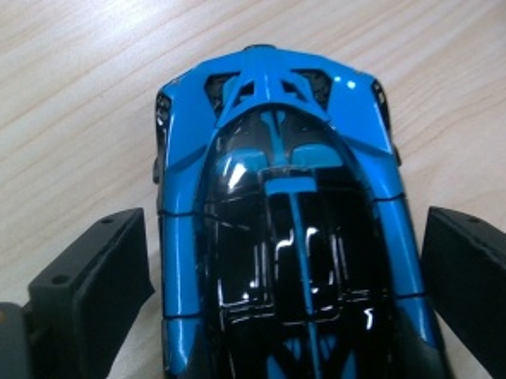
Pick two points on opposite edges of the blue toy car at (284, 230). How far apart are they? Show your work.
Real size ≈ 6.1 cm
Opposite edges: (161, 236), (411, 224)
Apparent size = sqrt((411 - 161)^2 + (236 - 224)^2) = 250 px
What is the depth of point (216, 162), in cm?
9.8
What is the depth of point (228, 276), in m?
0.08
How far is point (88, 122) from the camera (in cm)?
13.1
